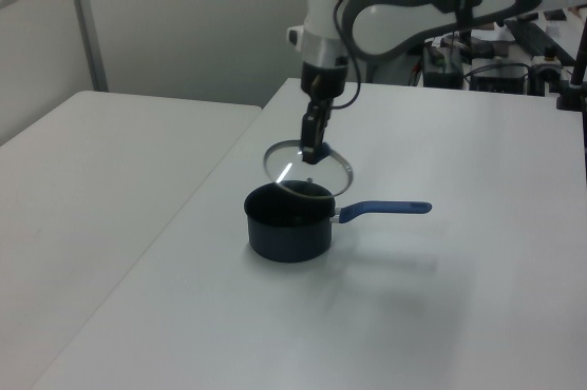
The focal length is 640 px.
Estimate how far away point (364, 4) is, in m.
0.862
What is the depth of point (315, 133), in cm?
106.4
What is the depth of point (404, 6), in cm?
84.8
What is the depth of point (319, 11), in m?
0.967
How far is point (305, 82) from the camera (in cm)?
105.5
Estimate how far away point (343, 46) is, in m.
0.995
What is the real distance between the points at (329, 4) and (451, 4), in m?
0.191
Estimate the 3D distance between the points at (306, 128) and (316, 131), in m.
0.017
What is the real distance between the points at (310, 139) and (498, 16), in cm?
35.7
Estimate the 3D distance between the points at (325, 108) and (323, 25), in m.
0.147
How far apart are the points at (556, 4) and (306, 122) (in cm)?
39.1
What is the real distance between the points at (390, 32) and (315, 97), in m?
0.213
